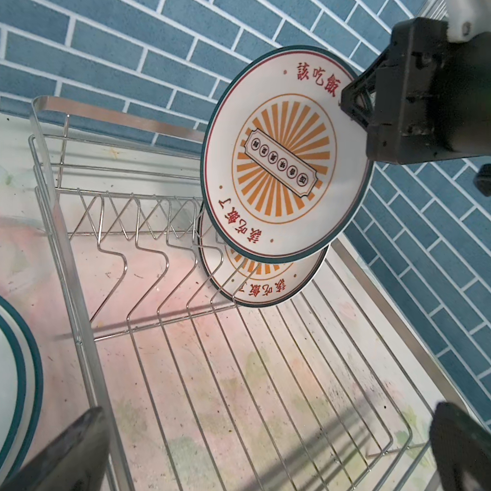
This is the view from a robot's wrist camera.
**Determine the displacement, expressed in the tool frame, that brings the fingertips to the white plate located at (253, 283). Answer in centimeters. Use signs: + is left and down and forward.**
1.3, 13.3, 24.7

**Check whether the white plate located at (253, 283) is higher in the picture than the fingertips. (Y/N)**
Y

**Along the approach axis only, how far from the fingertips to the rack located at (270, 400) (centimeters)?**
17.4

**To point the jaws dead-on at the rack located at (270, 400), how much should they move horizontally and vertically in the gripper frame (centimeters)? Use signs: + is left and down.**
-0.4, 21.9

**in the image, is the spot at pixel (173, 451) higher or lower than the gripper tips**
lower

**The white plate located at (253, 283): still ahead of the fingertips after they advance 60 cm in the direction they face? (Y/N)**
N

